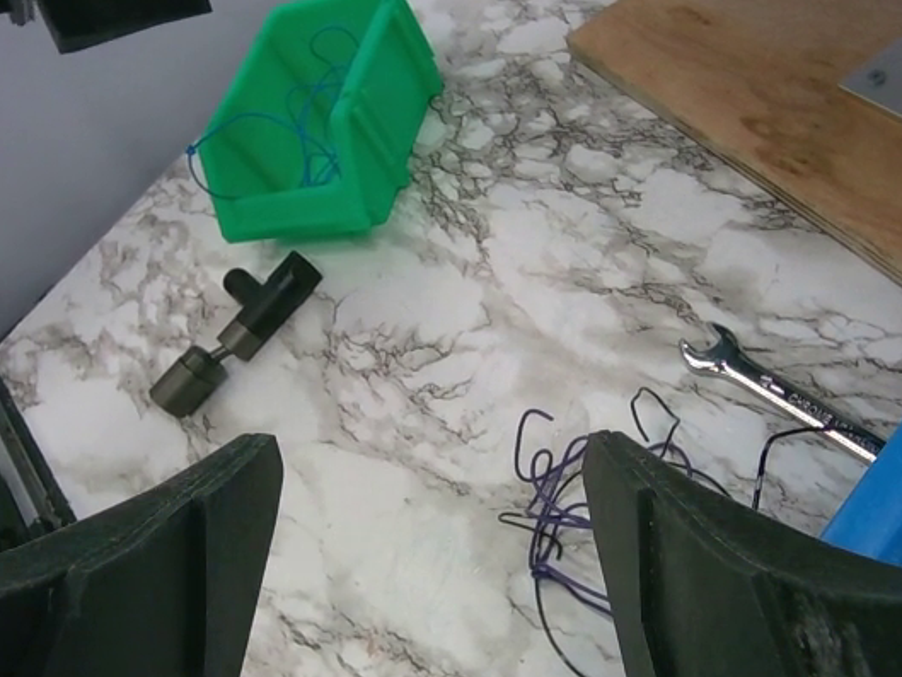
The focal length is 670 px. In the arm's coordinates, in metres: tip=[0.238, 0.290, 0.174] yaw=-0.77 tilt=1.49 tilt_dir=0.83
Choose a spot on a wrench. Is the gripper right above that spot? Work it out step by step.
Wrench: at (723, 358)
Spot straight below the gripper: (598, 617)
Offset right in the picture ≈ 0.073 m
Offset up in the picture ≈ 0.101 m
Picture right, in the arm's axes = (cos(yaw), sin(yaw)) = (cos(-0.77), sin(-0.77)) = (0.718, -0.696)
Picture up, in the arm's axes = (-sin(yaw), cos(yaw)) = (0.696, 0.718)
Move = offset right × picture right + offset up × picture up = 0.073 × (0.718, -0.696) + 0.101 × (0.696, 0.718) = (0.123, 0.022) m
Target = tip + move = (0.238, 0.290) + (0.123, 0.022) = (0.361, 0.312) m
Length of the move = √(0.123² + 0.022²) = 0.125 m
Lined up (within 0.02 m)? 0.125 ≥ 0.02, so no
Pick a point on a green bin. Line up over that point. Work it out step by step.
Green bin: at (341, 46)
Spot straight below the gripper: (598, 617)
Offset right in the picture ≈ -0.124 m
Offset up in the picture ≈ 0.411 m
Picture right, in the arm's axes = (cos(yaw), sin(yaw)) = (cos(-0.77), sin(-0.77)) = (0.718, -0.696)
Picture up, in the arm's axes = (-sin(yaw), cos(yaw)) = (0.696, 0.718)
Move = offset right × picture right + offset up × picture up = -0.124 × (0.718, -0.696) + 0.411 × (0.696, 0.718) = (0.197, 0.381) m
Target = tip + move = (0.238, 0.290) + (0.197, 0.381) = (0.435, 0.671) m
Length of the move = √(0.197² + 0.381²) = 0.429 m
Already lined up (within 0.02 m)? 0.429 ≥ 0.02, so no
